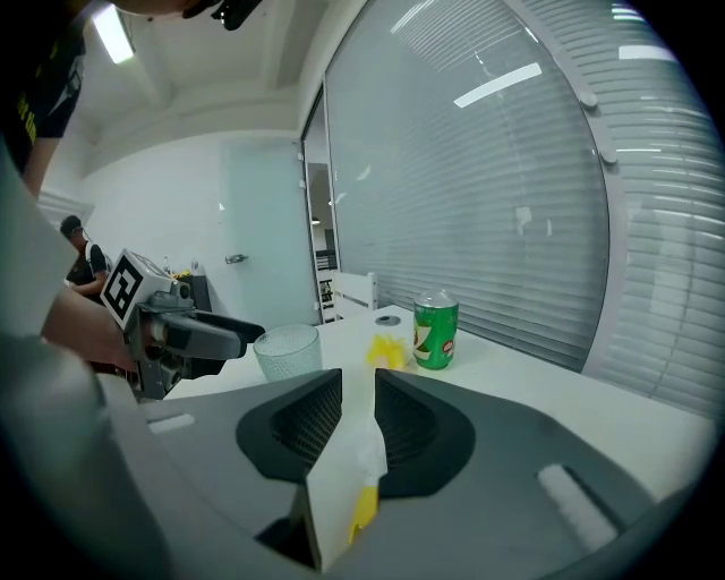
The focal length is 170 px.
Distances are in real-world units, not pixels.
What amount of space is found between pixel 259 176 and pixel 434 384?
2.18m

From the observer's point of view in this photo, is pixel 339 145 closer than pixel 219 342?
No

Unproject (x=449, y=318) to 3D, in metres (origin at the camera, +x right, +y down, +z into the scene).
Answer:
(0.121, 0.046, 0.216)

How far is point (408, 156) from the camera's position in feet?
1.47

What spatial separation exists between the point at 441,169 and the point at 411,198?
0.13m

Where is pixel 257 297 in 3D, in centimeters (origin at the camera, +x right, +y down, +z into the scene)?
(-112.7, 13.6, 169.8)

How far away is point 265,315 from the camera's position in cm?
175.9

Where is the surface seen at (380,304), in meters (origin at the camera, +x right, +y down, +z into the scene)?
(0.088, 0.087, 0.769)

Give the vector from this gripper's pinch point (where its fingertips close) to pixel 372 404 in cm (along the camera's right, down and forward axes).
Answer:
(2.1, 10.1, 8.5)

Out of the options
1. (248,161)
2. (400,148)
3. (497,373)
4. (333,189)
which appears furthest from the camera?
(248,161)

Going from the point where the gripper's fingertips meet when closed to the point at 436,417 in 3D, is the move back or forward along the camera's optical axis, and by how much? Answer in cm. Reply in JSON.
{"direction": "back", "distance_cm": 4.7}

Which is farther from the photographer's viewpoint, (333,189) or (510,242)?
(333,189)

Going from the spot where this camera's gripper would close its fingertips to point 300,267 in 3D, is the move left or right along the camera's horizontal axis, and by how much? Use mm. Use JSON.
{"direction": "left", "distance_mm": 681}

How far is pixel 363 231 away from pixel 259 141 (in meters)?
1.89

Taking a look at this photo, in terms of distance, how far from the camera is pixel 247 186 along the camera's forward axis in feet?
4.79

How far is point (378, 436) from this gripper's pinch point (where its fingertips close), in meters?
0.12

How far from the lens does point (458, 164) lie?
32.6 centimetres

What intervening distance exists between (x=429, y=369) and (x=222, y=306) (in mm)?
2040

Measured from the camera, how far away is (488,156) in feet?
0.85

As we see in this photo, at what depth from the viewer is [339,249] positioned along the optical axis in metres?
1.05

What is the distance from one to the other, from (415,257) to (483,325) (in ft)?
0.93

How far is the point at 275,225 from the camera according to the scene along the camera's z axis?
1.68 meters

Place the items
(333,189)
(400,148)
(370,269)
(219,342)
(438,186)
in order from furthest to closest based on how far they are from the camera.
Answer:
(333,189), (370,269), (400,148), (438,186), (219,342)

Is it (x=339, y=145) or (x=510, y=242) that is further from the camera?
(x=339, y=145)

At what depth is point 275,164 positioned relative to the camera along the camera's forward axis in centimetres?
154.4

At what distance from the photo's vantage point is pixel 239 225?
4.934 ft

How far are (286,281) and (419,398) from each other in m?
1.96
